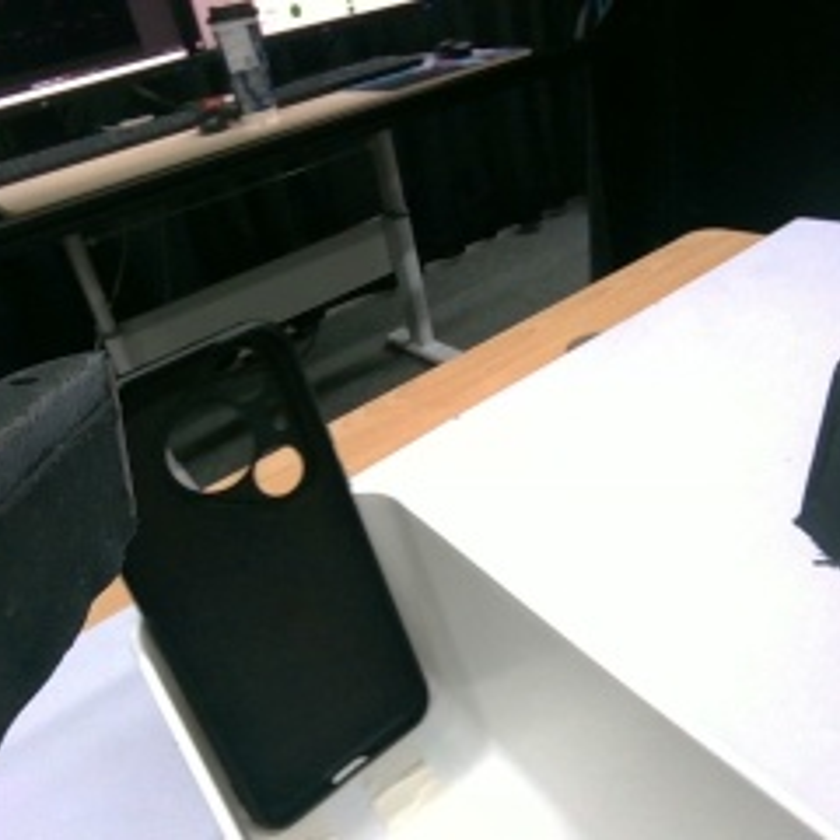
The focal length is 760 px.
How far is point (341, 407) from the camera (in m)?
1.885
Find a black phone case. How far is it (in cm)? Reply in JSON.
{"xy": [257, 582], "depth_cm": 24.6}
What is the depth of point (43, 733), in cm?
32.2
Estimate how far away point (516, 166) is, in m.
2.581
